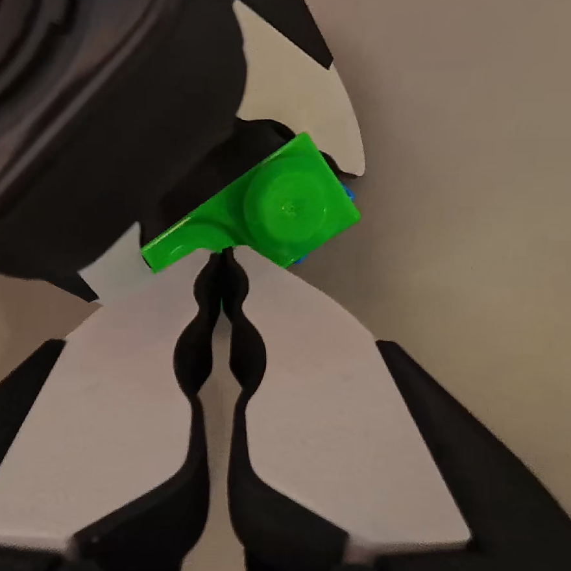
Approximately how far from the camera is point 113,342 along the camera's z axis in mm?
91

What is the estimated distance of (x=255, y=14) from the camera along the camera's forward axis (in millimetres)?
145

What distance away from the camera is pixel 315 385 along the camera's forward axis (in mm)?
86

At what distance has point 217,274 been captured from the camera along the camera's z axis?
0.398ft

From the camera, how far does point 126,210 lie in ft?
0.211

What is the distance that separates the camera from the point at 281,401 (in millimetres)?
82

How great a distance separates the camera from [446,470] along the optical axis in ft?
0.245

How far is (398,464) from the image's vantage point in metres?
0.075
